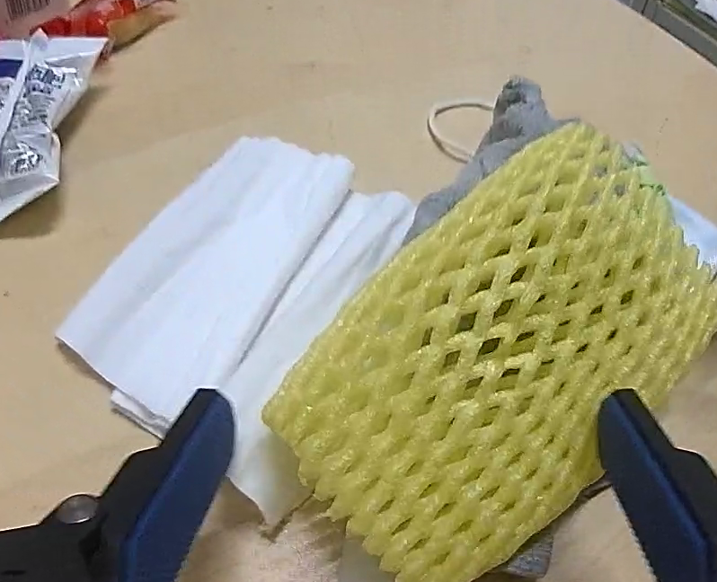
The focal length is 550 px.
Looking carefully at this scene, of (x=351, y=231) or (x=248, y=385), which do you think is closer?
(x=248, y=385)

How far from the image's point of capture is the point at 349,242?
0.185m

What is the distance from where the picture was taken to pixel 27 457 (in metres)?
0.140

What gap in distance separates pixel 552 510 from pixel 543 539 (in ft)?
0.095

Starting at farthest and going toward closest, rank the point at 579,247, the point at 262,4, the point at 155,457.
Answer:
1. the point at 262,4
2. the point at 579,247
3. the point at 155,457

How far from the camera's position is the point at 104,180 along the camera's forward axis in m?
0.211

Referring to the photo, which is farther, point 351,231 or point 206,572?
point 351,231

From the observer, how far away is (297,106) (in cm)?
24.8

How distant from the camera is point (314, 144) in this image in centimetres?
23.1

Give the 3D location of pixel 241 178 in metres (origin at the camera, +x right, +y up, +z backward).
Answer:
(-0.045, 0.042, -0.205)

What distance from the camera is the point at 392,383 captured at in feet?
0.359

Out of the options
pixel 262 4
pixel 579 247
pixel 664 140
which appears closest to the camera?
pixel 579 247

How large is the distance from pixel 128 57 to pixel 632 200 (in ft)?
0.880

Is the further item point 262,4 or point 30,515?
point 262,4

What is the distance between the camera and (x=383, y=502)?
103 mm

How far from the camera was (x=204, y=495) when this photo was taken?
0.328ft

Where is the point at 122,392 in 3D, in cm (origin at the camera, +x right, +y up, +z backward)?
(-6.9, -3.0, -15.0)

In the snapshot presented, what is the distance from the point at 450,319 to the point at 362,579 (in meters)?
0.067

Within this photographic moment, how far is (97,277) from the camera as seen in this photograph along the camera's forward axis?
18.1 centimetres

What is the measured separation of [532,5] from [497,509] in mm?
366

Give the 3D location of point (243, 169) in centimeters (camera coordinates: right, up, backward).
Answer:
(-4.5, 4.6, -20.8)

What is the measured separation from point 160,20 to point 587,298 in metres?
0.301

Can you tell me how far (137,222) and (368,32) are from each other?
184 millimetres
